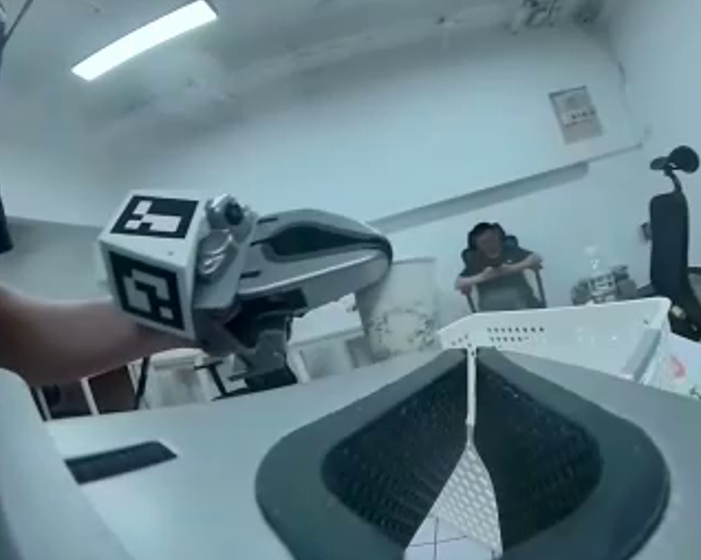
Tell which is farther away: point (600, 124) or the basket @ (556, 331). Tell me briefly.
Point (600, 124) is the more distant one.

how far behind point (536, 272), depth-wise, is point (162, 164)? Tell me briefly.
Roughly 129 centimeters.

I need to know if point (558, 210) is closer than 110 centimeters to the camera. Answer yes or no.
No

